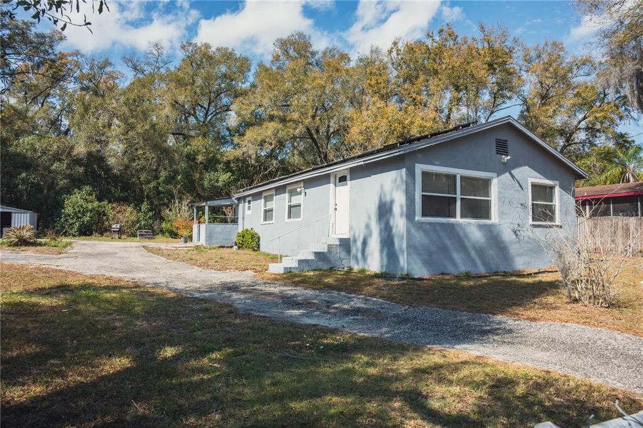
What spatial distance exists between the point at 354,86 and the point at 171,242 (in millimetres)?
15183

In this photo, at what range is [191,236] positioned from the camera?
25.4m

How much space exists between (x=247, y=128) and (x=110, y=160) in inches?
372

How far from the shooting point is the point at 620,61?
1702 centimetres

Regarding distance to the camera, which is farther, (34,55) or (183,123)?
(183,123)

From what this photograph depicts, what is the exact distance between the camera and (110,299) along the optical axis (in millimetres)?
6684

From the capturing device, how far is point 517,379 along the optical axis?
3697 mm

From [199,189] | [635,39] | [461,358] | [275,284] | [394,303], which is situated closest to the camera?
[461,358]

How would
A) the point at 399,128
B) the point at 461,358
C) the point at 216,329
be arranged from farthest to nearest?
1. the point at 399,128
2. the point at 216,329
3. the point at 461,358

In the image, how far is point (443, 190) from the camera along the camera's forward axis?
447 inches

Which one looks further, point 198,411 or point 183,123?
point 183,123

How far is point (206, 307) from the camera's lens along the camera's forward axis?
21.0 feet

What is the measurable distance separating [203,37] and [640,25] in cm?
2668

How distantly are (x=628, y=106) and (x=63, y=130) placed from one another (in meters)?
38.9

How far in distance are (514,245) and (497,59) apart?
1770 centimetres

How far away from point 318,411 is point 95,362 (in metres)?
2.22

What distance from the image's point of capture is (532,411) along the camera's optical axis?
10.2 ft

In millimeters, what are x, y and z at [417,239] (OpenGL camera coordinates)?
(2471, -652, -10688)

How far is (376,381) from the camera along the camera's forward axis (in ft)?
11.7

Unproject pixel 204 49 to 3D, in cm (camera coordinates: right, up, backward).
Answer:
(-886, 1242, -3155)

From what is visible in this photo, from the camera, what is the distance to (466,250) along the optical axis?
37.8 feet

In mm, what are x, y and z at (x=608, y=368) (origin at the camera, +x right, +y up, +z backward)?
(2873, -1552, -4180)

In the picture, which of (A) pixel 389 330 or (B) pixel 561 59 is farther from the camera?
(B) pixel 561 59
